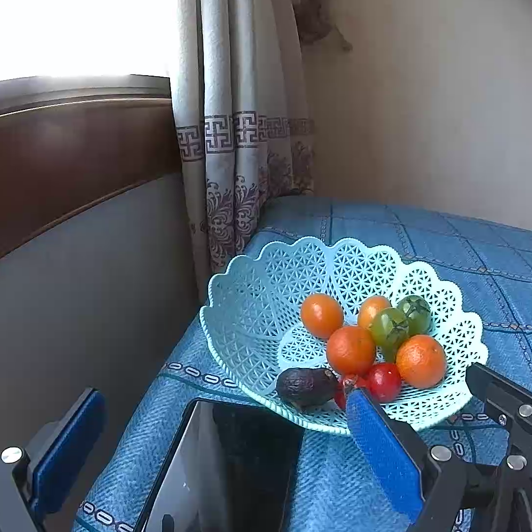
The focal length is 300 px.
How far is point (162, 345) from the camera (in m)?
0.418
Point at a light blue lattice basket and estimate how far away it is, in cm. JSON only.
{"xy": [250, 320], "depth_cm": 25.0}
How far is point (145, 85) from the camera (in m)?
0.418
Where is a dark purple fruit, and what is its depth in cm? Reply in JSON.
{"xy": [301, 387], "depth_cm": 16.6}
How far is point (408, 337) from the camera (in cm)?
18.6
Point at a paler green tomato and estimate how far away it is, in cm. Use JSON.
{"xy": [413, 307], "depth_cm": 20.4}
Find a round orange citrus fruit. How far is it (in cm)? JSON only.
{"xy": [422, 356], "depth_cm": 16.4}
